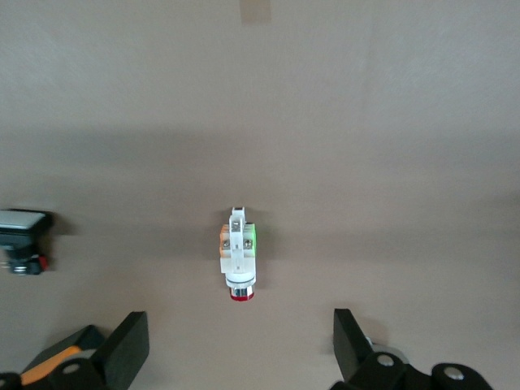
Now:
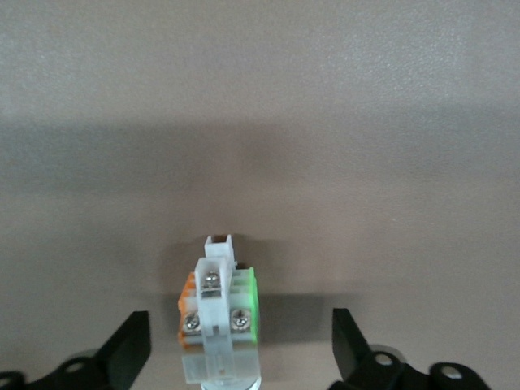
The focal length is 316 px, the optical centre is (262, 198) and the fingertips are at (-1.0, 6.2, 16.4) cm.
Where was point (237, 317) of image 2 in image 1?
[246, 242]
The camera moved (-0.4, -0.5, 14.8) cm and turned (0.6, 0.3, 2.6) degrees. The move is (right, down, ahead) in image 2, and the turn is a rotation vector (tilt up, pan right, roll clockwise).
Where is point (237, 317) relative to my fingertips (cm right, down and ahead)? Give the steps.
Match in image 1: (246, 242)
Lens distortion: small
Corrected for the turn = (246, 242) rotated by (-0.6, -0.3, -2.6) degrees = (246, 246)
Disparity in y = 246 - 317 = -71 px
Pixels from centre = 246 - 198 = 48 px
Depth = (focal length × move down - pixels from centre × move ahead) / disparity = (316 × (-0.5) - 48 × 14.8) / (-71) = (-158 - 710.4) / (-71) = -868.4 / (-71) = 12.2 cm
Right of the camera = (x - centre x) × depth / focal length = (237 - 262) × 12.2 / 316 = -1.0 cm
Down from the camera = (y - centre y) × depth / focal length = (317 - 198) × 12.2 / 316 = 4.6 cm
Offset = (right, down, depth) - fingertips = (-1.0, 4.6, 12.2) - (-1.0, 6.2, 16.4) = (0.0, -1.6, -4.2) cm
Between the fingers? no
